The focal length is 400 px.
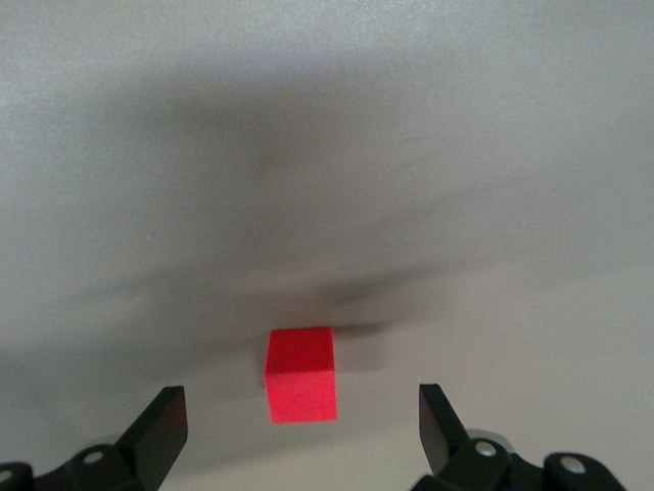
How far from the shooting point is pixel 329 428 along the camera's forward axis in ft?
0.851

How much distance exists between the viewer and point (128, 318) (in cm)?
21.6

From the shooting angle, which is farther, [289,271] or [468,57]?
[289,271]

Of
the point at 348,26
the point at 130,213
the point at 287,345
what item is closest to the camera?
the point at 348,26

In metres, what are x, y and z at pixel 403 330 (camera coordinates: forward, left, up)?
(0.225, -0.042, -0.048)

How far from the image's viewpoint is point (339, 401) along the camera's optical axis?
0.817 feet

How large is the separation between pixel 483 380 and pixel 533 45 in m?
0.186

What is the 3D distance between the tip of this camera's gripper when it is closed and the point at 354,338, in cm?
6.8

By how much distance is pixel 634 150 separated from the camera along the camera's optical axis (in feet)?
0.598

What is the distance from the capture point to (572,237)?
0.663ft

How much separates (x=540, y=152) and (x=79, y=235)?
224 millimetres

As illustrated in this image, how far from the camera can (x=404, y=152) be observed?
7.07 inches

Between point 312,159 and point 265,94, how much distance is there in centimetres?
3.4

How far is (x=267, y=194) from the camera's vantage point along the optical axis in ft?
0.613

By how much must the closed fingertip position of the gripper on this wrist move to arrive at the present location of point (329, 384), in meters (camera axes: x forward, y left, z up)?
(0.033, -0.011, -0.008)

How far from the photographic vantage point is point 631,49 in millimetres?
163

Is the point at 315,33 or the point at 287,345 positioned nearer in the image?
the point at 315,33

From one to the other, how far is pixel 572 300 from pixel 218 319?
0.650ft

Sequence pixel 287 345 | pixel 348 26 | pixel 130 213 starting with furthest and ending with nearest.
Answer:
pixel 287 345 > pixel 130 213 > pixel 348 26

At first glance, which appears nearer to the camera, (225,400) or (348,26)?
(348,26)

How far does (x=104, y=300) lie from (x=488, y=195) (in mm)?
205

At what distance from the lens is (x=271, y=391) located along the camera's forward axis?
19.7 centimetres

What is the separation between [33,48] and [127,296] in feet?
0.387

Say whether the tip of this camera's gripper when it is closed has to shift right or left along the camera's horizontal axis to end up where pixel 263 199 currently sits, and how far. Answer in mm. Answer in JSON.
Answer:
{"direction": "left", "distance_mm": 21}

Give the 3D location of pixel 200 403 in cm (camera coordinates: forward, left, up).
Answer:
(24.6, 8.0, -9.8)

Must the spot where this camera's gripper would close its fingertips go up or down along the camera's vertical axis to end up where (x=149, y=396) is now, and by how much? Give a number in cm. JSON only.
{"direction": "down", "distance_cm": 3.2}

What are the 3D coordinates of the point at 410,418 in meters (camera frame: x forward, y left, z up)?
(0.258, -0.053, -0.113)
